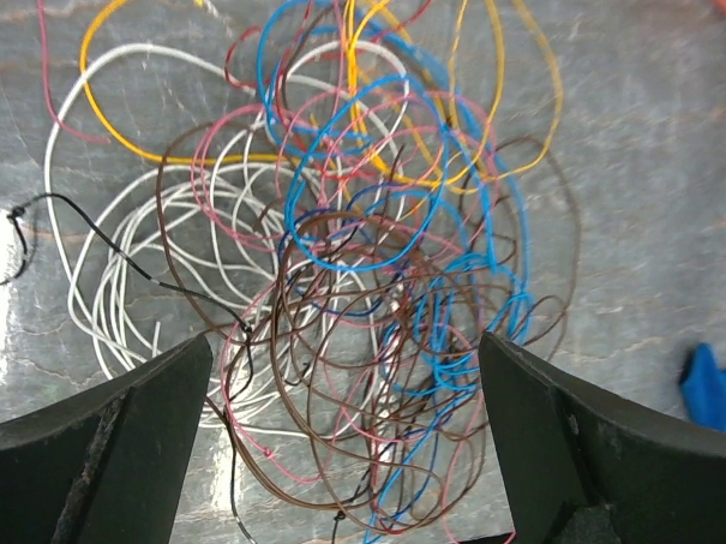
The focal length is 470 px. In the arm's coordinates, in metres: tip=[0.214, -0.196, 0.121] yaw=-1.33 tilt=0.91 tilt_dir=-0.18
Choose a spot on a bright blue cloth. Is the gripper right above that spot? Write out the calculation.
Bright blue cloth: at (703, 387)
Going straight down, the gripper lands at: (250, 314)
Error right in the picture ≈ 0.421 m
Error up in the picture ≈ -0.094 m
Picture right, in the arm's axes = (cos(yaw), sin(yaw)) = (cos(-1.33), sin(-1.33)) = (0.238, -0.971)
Picture up, in the arm's axes = (-sin(yaw), cos(yaw)) = (0.971, 0.238)
Move = error right × picture right + error up × picture up = 0.421 × (0.238, -0.971) + (-0.094) × (0.971, 0.238) = (0.009, -0.431) m
Goal = tip + move = (0.214, -0.196) + (0.009, -0.431) = (0.223, -0.627) m
Distance to move = √(0.009² + (-0.431)²) = 0.431 m
Lined up (within 0.02 m)? 0.431 ≥ 0.02, so no
